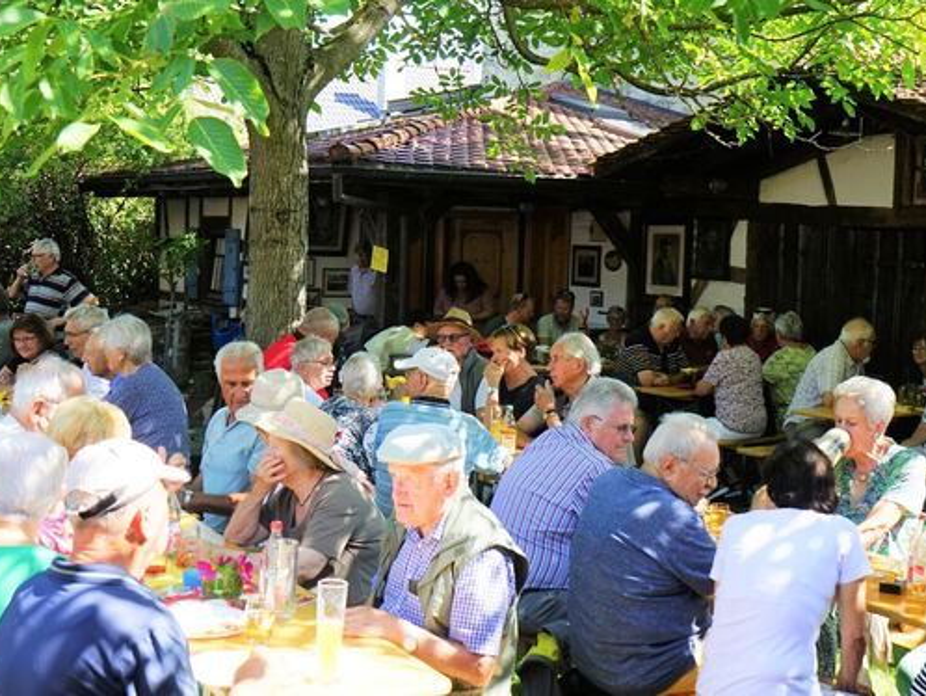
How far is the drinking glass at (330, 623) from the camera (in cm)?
365.8
